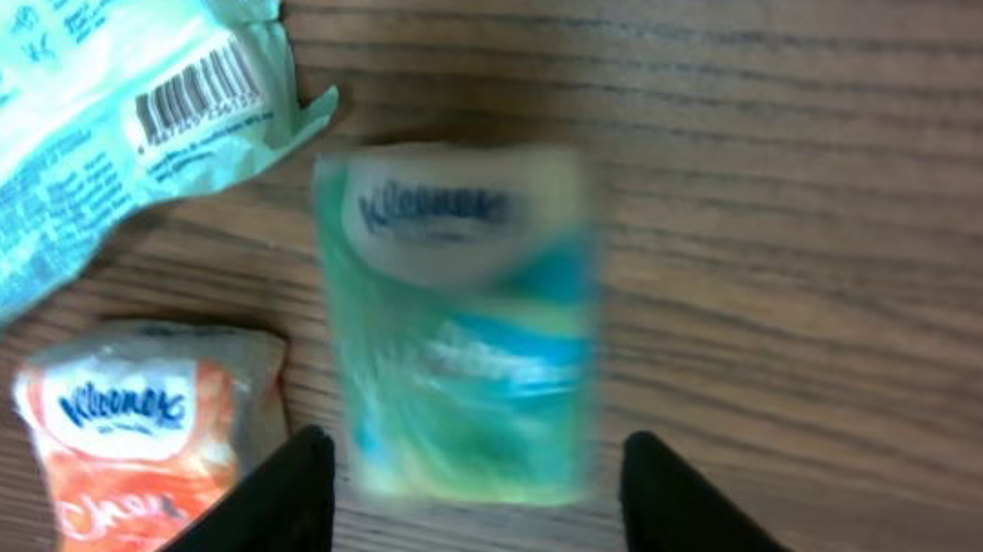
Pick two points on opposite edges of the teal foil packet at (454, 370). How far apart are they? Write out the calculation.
Physical size ≈ 6.8 cm
Edge pixels: (454, 148), (454, 500)
Apparent size = 500 - 148 = 352 px
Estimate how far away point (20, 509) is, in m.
0.171
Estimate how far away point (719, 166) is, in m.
0.137
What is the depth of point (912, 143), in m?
0.134
